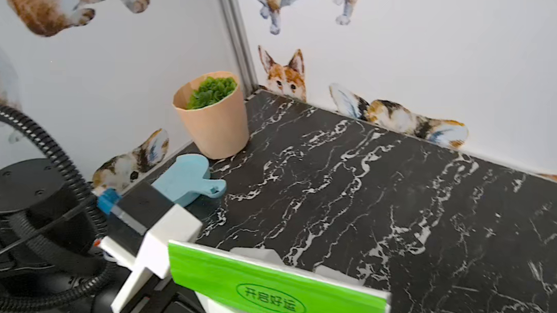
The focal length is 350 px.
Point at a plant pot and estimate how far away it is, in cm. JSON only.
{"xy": [215, 124], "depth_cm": 63.1}
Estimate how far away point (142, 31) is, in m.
0.691
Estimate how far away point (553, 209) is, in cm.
45.8
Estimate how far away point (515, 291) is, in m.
0.399
